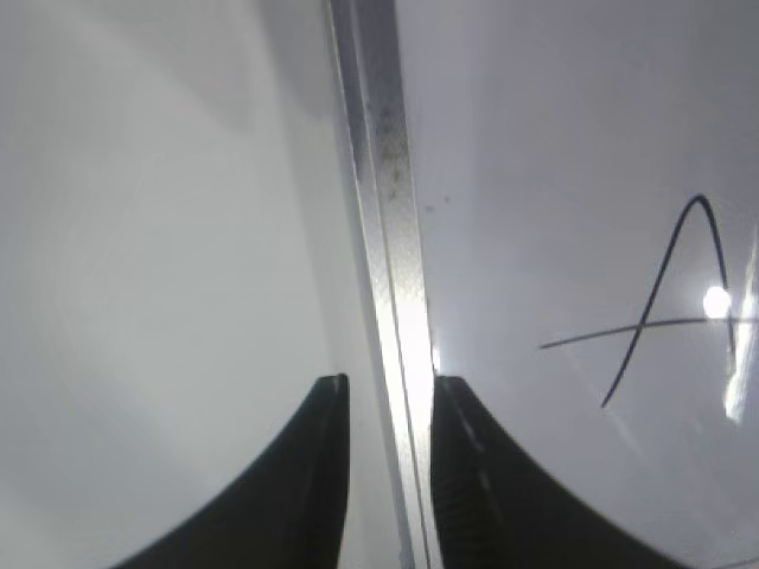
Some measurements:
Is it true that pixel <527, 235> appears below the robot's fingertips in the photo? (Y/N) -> N
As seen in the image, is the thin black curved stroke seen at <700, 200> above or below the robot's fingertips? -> above
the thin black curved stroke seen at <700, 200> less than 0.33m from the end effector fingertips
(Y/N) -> Y
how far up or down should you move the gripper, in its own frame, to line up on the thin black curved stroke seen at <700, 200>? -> 0.027m up
